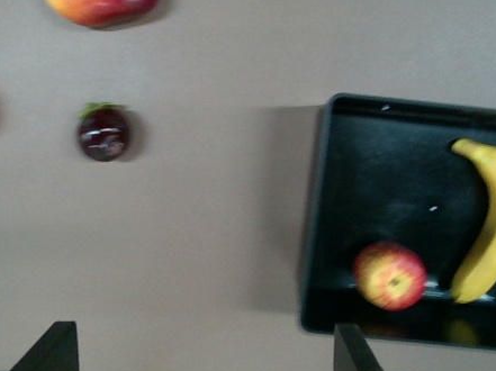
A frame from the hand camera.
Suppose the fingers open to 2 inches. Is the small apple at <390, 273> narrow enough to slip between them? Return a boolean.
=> False
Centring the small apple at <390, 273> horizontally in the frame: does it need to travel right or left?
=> left
